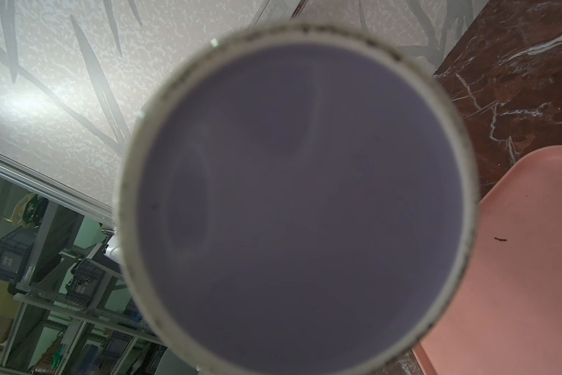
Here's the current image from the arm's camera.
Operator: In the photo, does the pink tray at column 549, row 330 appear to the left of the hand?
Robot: no
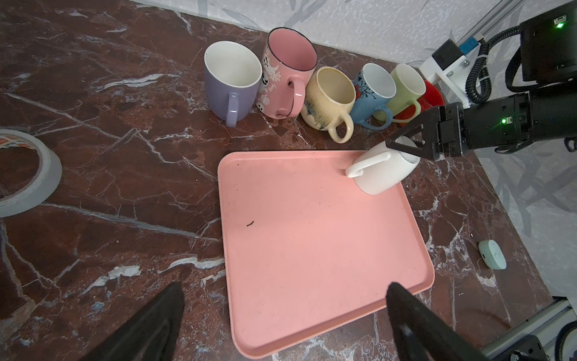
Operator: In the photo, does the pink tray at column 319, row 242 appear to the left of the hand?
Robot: no
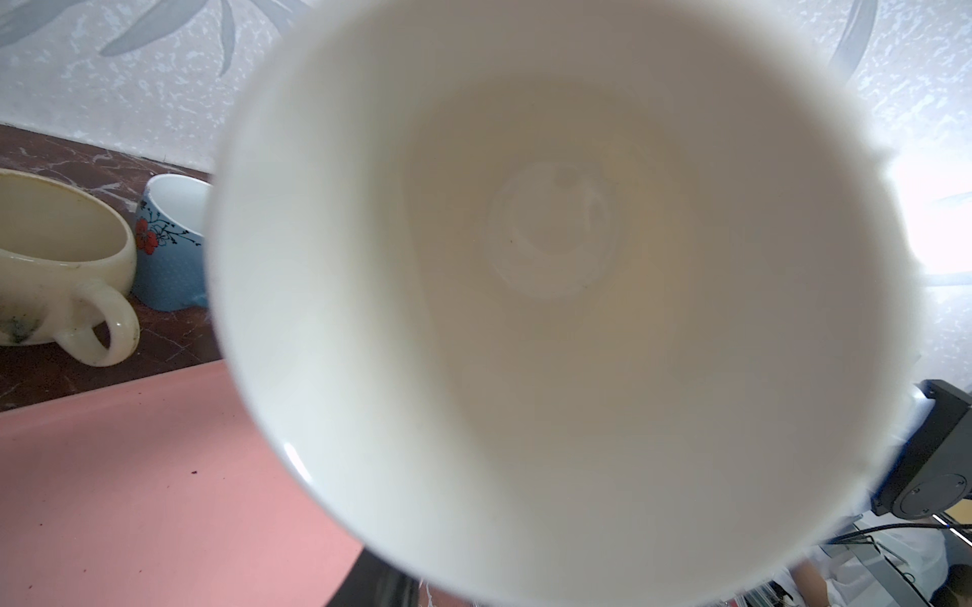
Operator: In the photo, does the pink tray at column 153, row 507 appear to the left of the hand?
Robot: yes
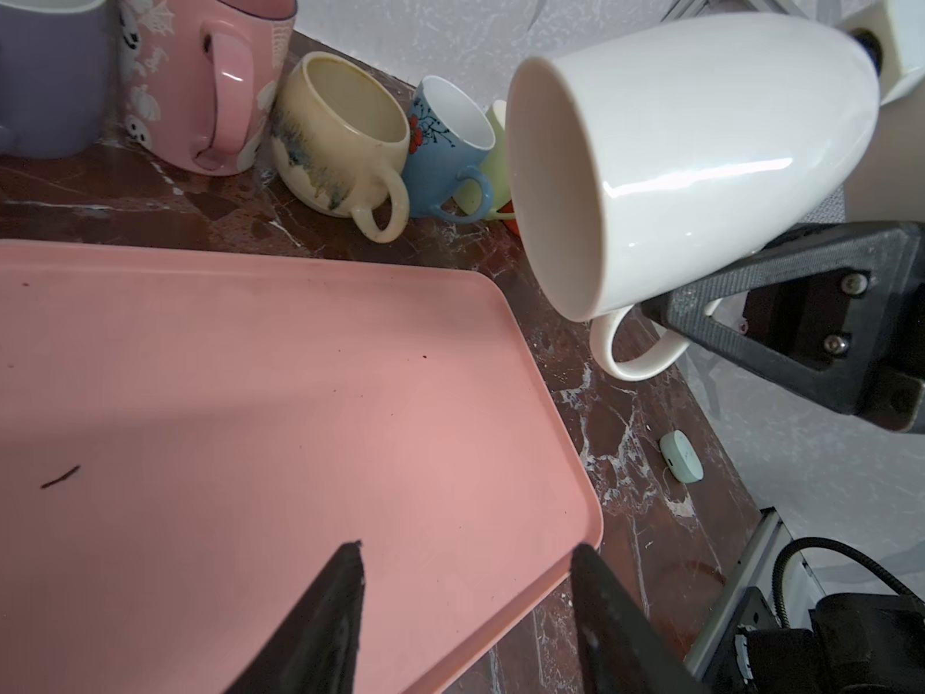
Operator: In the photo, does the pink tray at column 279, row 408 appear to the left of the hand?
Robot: yes
